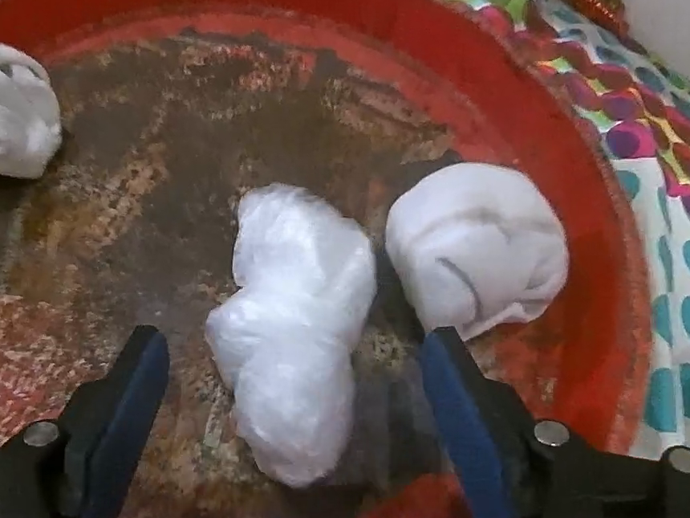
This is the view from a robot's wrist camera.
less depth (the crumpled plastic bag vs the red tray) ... The crumpled plastic bag
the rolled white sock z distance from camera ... 0.128 meters
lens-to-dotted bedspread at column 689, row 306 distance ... 0.168 meters
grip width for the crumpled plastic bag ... 0.040 meters
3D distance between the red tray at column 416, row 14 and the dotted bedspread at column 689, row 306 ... 0.197 meters
